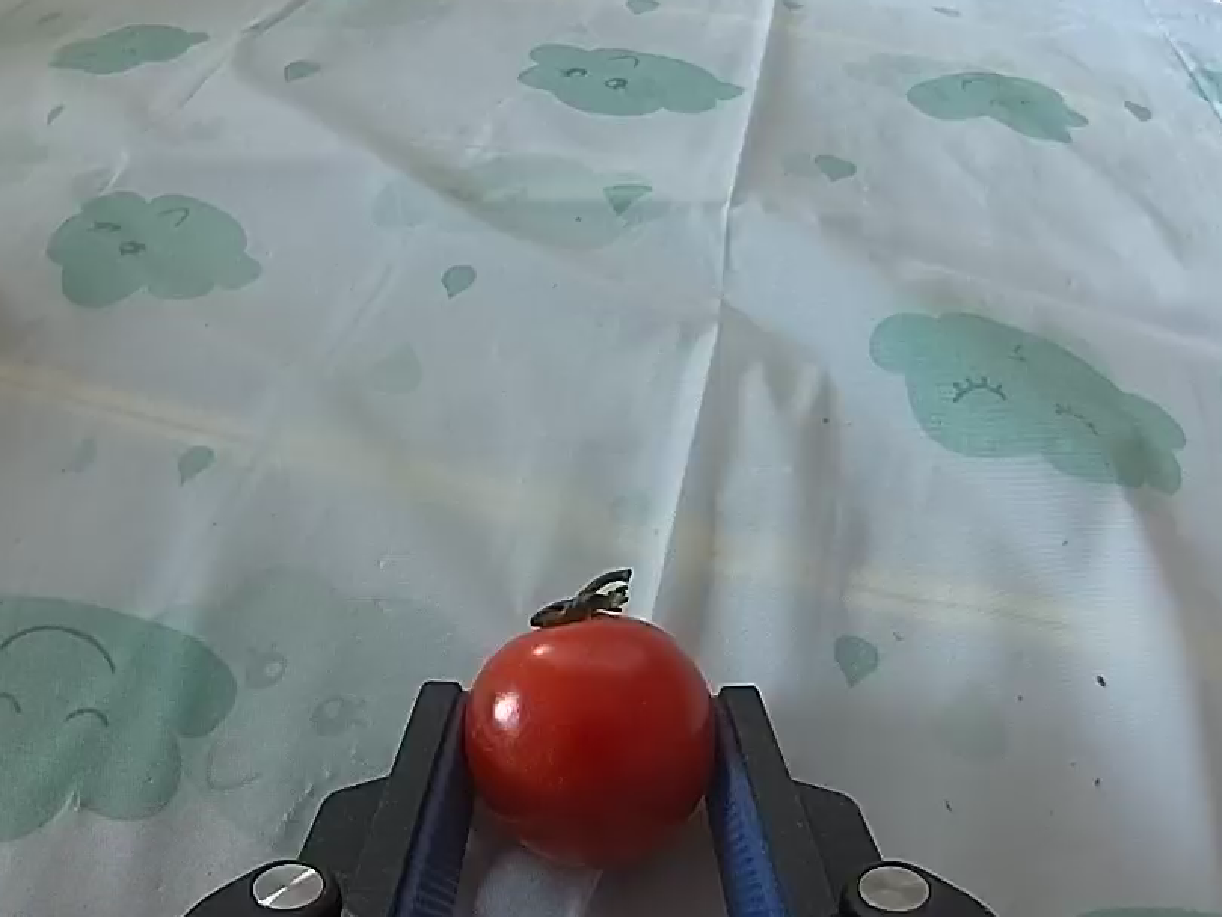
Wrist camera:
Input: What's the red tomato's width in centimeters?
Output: ~3.1 cm
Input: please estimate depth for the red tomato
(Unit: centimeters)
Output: ~10.2 cm
